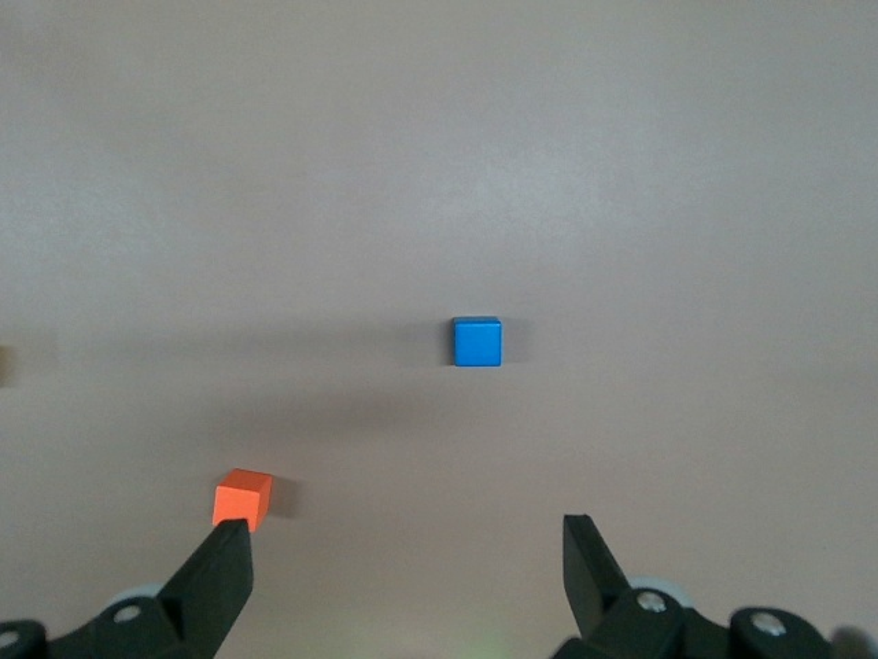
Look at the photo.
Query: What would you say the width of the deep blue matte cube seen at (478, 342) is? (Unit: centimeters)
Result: 5.3 centimeters
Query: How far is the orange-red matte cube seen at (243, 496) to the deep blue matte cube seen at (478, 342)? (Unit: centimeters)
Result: 31.7 centimeters
